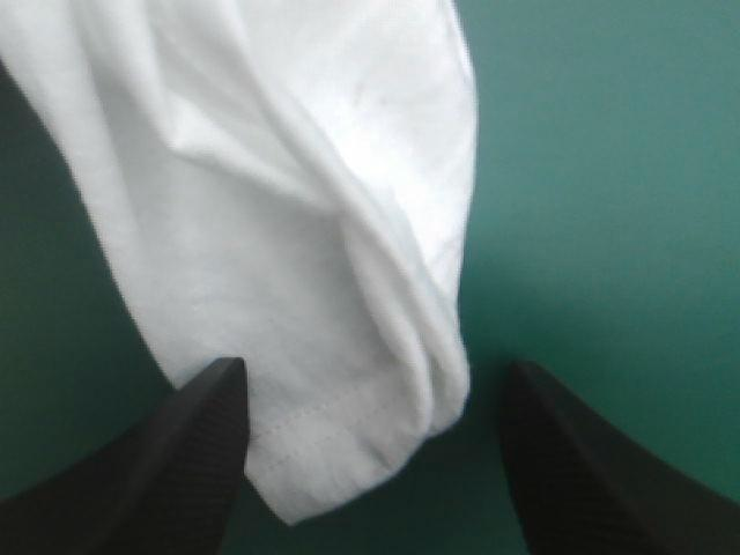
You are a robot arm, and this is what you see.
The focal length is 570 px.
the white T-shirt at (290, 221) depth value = 0.112 metres
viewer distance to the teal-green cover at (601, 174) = 0.115 metres
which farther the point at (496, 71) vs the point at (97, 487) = the point at (496, 71)
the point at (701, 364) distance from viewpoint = 0.123 metres
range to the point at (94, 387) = 0.120 metres
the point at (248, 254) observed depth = 0.114 metres
